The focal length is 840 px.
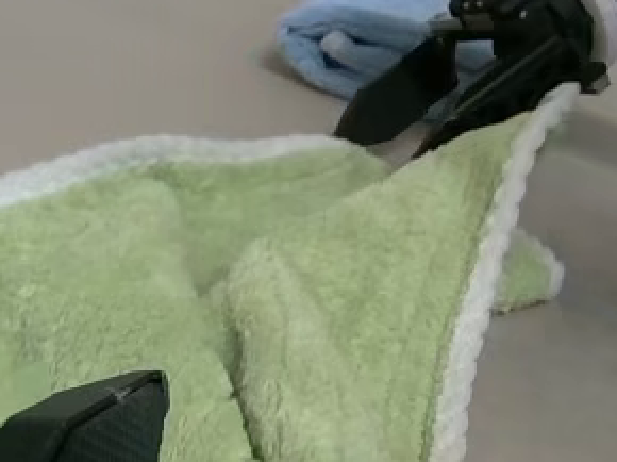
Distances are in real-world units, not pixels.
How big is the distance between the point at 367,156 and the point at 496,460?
0.182 meters

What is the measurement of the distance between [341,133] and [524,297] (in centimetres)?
13.1

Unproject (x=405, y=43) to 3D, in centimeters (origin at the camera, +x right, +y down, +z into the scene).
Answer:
(5.3, -10.0, 46.7)

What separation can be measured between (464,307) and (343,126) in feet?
0.565

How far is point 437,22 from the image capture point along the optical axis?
16.20 inches

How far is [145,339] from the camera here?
0.222m

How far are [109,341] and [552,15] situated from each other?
0.782 feet

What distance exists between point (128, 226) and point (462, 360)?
0.115 meters

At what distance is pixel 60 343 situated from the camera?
216 millimetres

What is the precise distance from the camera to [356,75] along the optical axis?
477 mm

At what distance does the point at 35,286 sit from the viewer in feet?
0.763

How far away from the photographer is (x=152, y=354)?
0.714 ft

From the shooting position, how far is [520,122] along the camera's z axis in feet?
0.971

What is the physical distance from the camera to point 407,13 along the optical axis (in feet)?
1.576

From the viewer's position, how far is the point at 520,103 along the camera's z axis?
37.0 cm

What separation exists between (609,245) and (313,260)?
0.170 metres

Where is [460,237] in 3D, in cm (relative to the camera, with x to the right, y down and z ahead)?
(4.8, 0.2, 26.8)

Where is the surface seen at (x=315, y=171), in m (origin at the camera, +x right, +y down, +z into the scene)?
(0.004, -0.024, 0.361)
